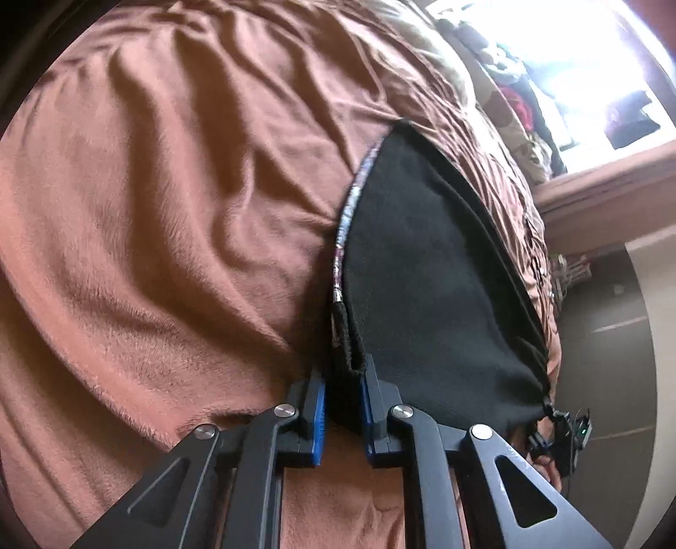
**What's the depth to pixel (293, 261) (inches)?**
5.7 inches

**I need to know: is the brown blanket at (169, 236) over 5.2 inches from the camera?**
no

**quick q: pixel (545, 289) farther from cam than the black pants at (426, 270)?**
yes

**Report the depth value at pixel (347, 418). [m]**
0.126 meters

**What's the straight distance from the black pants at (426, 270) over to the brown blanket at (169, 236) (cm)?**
19.0 centimeters

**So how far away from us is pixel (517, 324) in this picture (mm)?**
300 millimeters

